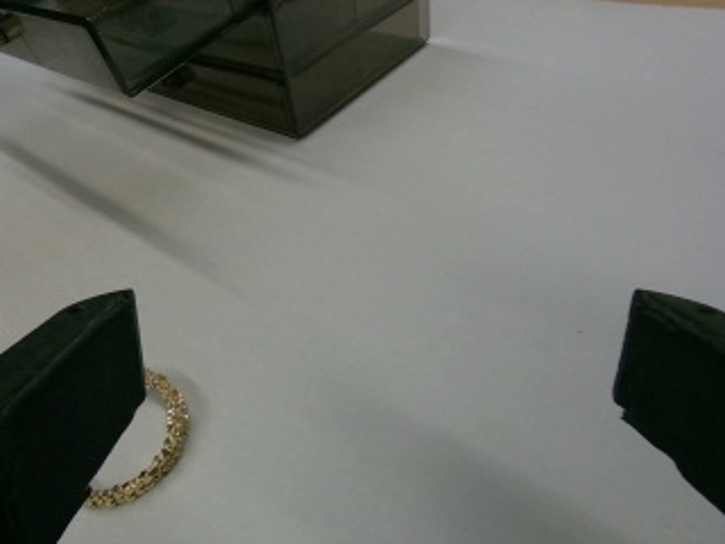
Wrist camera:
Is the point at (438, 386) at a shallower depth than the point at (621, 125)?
yes
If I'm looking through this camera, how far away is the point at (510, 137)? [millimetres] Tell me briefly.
Around 253 mm.
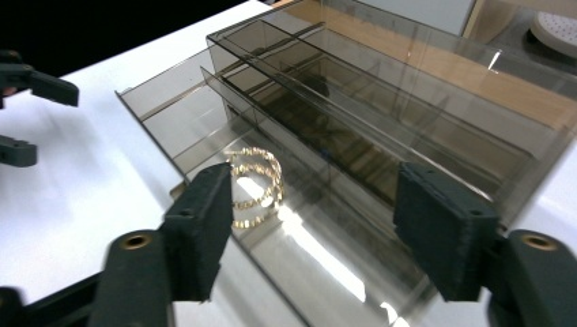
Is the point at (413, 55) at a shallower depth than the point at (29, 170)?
yes
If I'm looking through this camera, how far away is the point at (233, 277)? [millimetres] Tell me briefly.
Around 217 mm.
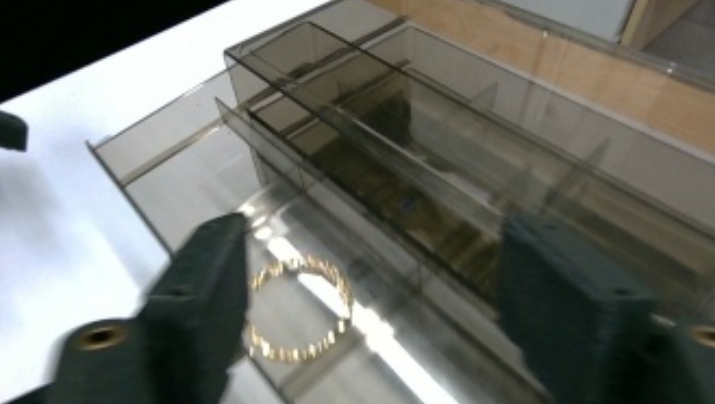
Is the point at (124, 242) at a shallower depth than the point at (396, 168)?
no
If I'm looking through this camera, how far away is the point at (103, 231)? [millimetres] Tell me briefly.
Around 304 mm.
